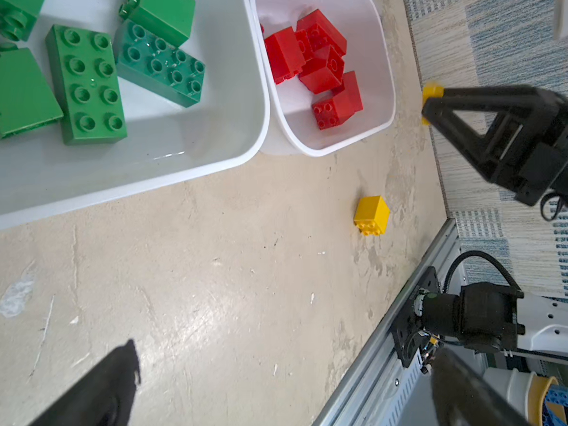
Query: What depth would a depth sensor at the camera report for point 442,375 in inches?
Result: 3.7 in
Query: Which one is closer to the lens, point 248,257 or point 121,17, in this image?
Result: Point 121,17
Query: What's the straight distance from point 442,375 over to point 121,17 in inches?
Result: 10.9 in
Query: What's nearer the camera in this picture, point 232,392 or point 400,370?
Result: Point 232,392
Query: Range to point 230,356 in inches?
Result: 11.5 in
